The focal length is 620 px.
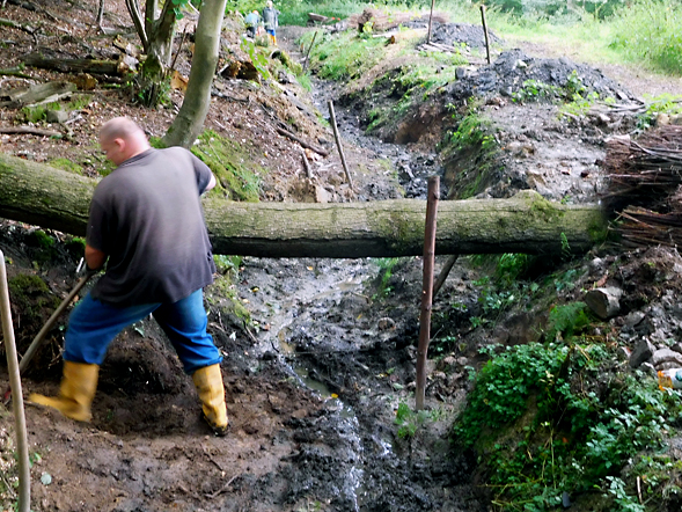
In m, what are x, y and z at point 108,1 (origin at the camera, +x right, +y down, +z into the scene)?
(-5.23, -5.74, 14.18)

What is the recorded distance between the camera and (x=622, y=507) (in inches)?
115

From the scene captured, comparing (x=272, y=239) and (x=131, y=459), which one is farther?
(x=272, y=239)

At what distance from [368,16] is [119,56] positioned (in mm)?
15620

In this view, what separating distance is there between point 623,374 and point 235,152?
5.79 m

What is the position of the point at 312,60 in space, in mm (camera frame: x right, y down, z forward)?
(-930, -6375, 20147)

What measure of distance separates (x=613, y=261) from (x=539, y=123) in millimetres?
4488

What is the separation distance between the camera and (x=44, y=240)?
5.10 meters

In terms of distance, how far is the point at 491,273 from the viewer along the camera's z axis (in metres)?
6.18

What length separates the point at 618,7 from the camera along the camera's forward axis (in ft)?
72.9

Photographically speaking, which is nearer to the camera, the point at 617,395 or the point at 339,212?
the point at 617,395

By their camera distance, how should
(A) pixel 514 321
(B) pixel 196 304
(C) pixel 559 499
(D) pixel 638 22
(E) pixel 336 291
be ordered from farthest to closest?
(D) pixel 638 22, (E) pixel 336 291, (A) pixel 514 321, (B) pixel 196 304, (C) pixel 559 499

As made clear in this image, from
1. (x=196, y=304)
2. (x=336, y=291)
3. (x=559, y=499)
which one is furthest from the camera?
(x=336, y=291)

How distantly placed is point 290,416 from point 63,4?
35.2 ft

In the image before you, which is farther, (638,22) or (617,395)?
(638,22)

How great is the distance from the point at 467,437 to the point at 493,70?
8.71m

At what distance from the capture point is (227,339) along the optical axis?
17.8 feet

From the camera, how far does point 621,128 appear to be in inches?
329

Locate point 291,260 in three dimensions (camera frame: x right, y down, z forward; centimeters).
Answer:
(-60, 5, 757)

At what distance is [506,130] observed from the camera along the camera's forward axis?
8.64 meters

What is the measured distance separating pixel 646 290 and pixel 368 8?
22441 mm

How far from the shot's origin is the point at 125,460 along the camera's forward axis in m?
3.72

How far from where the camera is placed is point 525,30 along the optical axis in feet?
71.5
